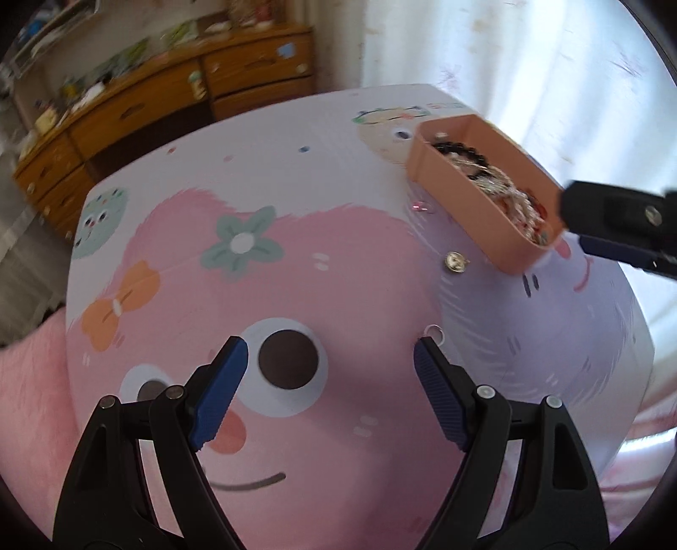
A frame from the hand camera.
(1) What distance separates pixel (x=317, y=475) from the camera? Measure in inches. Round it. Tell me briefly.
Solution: The distance between the lens and pixel (x=317, y=475) is 5 in.
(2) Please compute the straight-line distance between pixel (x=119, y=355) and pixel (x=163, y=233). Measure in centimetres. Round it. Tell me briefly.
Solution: The vector from pixel (x=119, y=355) to pixel (x=163, y=233) has a length of 13 cm.
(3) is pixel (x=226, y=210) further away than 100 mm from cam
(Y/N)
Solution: Y
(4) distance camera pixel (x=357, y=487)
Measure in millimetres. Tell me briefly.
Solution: Looking through the camera, pixel (x=357, y=487) is about 122 mm away.
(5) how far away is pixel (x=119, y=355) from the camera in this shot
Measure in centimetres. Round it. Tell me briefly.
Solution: The camera is separated from pixel (x=119, y=355) by 16 cm.
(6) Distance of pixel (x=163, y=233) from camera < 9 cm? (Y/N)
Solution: N
